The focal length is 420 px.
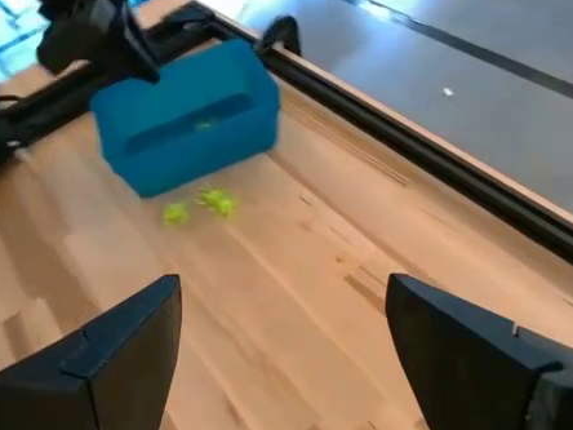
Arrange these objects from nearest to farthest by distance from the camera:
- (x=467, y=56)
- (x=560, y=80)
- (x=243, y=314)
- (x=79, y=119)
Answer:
(x=243, y=314)
(x=79, y=119)
(x=560, y=80)
(x=467, y=56)

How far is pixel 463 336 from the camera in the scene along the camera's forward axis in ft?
0.252

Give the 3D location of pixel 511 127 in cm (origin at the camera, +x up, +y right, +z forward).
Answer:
(31.9, 81.4, 159.3)

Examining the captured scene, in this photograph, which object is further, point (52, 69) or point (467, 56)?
point (467, 56)

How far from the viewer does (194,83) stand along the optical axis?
48.8 centimetres

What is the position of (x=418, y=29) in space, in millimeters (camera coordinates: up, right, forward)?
(866, 611, 2010)

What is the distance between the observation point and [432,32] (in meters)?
1.978

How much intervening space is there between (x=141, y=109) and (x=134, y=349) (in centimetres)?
45.7

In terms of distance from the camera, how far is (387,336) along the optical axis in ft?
1.091

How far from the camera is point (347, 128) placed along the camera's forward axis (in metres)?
0.468

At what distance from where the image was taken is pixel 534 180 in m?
1.445

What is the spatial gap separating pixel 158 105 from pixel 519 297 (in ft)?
1.353

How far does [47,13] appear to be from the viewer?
1.029 ft

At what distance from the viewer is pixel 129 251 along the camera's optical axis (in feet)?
1.317

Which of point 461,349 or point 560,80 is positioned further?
point 560,80

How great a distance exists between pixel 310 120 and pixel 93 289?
0.960 ft

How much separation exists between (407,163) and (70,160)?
386mm

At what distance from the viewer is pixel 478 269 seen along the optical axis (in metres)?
0.358

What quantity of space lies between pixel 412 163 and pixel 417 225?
7.4 cm

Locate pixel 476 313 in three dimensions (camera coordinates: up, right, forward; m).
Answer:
(-0.019, 0.037, 0.084)

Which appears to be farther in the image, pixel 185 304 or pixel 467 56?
pixel 467 56

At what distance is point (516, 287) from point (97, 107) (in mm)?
434

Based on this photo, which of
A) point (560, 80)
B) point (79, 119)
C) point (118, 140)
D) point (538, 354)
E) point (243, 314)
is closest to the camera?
point (538, 354)
